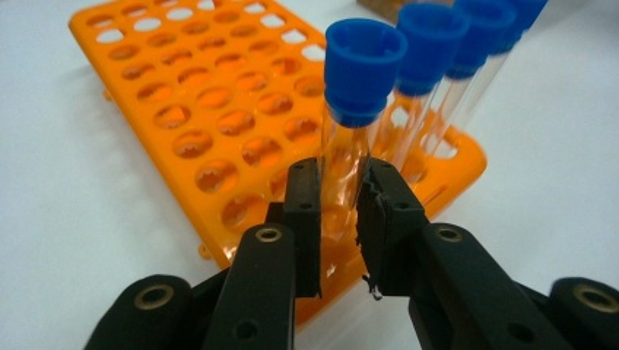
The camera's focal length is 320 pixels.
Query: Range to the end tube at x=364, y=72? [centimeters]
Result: 5.5cm.
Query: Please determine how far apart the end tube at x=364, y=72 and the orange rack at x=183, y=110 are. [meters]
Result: I get 0.127m.
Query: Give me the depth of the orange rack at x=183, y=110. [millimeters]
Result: Roughly 158mm.
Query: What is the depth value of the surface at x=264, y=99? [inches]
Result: The camera is 6.4in from the surface at x=264, y=99.
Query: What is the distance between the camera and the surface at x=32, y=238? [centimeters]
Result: About 16.6cm.
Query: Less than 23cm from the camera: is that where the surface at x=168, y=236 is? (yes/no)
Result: yes
